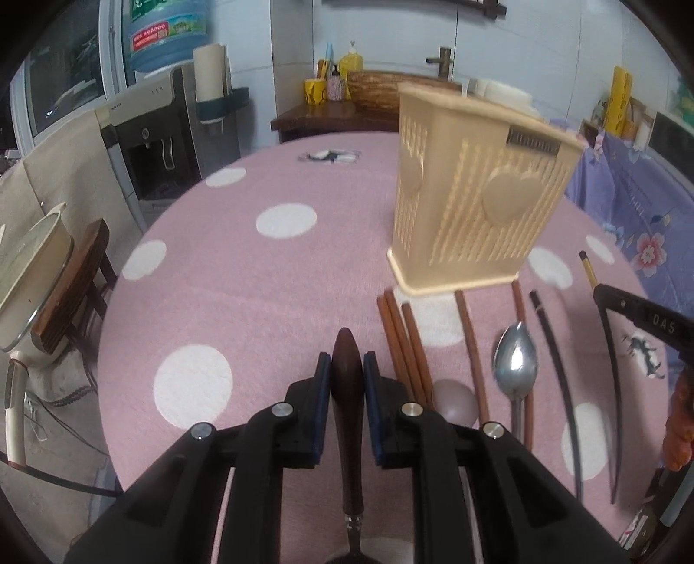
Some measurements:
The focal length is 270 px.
Q: Tell me the distance from the camera to the surface at (145,131). [millimeters]
A: Its depth is about 492 mm.
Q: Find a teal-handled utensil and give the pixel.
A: This image doesn't seem to have a teal-handled utensil in it.
Q: At which pixel can you see a metal spoon, and how far away, in millimeters?
A: (515,357), 158 mm
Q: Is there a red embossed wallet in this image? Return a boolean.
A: False
Q: Can you see a beige utensil holder? Return a boolean.
A: True
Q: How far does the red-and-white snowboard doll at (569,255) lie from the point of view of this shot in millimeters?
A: I don't see the red-and-white snowboard doll anywhere in the frame.
Q: Give a pixel on a dark wooden-handled utensil, and its distance along the optical axis in millimeters.
A: (347,390), 109 mm
Q: Between the surface at (543,374) and the pink dotted tablecloth at (260,282), which is further from where the shot was taken?
A: It would be the pink dotted tablecloth at (260,282).
